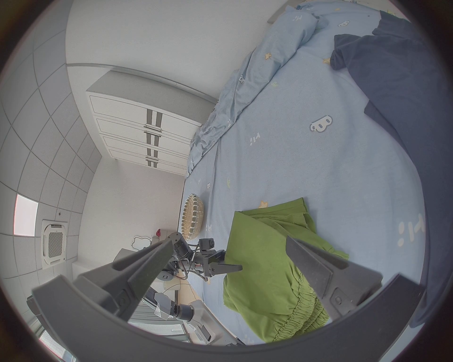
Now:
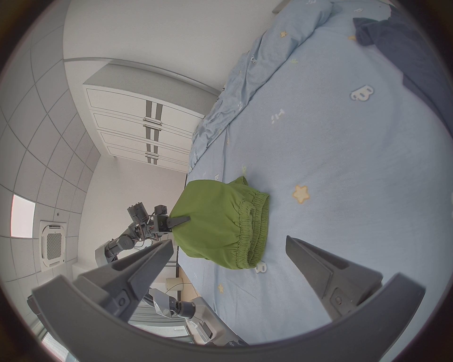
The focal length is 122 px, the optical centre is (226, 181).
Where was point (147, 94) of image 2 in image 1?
[148, 102]
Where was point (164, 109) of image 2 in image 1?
[164, 118]
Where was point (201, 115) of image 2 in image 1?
[199, 124]
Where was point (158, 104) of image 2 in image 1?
[158, 113]
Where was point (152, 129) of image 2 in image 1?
[152, 135]
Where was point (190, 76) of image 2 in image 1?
[189, 85]
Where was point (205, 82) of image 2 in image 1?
[203, 90]
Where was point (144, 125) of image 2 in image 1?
[145, 131]
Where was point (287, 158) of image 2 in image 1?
[256, 177]
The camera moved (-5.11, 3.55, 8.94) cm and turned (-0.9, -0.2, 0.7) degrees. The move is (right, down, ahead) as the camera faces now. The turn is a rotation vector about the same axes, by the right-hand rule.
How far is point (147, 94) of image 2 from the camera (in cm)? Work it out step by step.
Match in image 1: (148, 102)
Lens distortion: too large to triangulate
Estimated depth ~ 93.8 cm
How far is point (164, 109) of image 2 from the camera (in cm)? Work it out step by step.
Match in image 1: (164, 118)
Lens distortion: too large to triangulate
Estimated depth ~ 111.4 cm
